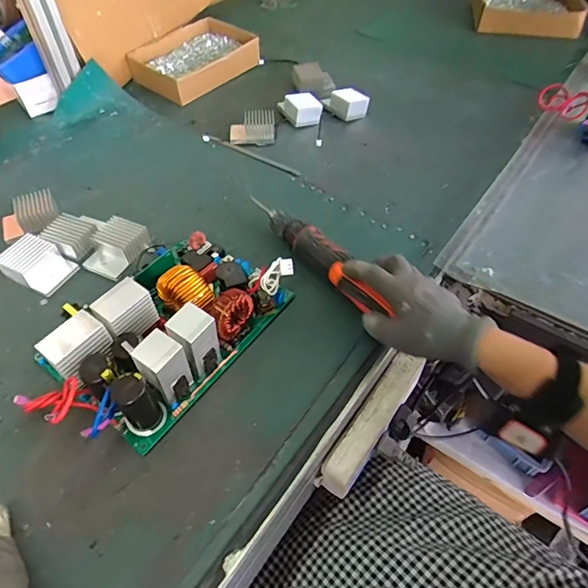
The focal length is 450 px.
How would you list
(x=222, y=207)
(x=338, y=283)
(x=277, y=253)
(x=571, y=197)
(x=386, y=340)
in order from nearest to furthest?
1. (x=386, y=340)
2. (x=338, y=283)
3. (x=277, y=253)
4. (x=222, y=207)
5. (x=571, y=197)

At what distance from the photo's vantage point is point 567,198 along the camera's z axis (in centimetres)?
71.1

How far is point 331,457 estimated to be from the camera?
0.46 m

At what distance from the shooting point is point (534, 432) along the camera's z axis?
41.4cm

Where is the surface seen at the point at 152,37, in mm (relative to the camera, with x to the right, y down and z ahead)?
(-278, -506, 893)

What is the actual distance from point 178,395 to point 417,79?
2.763ft

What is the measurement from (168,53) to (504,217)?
717 mm

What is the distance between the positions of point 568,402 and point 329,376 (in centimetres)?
21.1

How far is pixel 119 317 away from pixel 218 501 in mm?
186

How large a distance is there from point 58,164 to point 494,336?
0.67 m

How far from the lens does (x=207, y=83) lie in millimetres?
833

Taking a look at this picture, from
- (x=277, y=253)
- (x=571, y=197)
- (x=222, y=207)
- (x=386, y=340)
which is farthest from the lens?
(x=571, y=197)

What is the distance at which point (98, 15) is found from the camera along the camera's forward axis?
0.79 m

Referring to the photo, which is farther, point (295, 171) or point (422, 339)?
point (295, 171)

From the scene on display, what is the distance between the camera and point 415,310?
16.52 inches

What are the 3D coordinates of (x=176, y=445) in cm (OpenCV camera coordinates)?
(-10.7, 13.7, 41.2)

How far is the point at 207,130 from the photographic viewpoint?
759 mm

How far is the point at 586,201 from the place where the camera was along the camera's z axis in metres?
0.71

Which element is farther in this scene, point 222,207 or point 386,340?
point 222,207

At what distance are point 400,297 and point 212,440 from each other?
0.721ft

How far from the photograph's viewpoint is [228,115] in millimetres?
796

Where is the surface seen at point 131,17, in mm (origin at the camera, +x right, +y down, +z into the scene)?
(-303, -513, 841)

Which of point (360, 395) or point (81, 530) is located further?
point (360, 395)
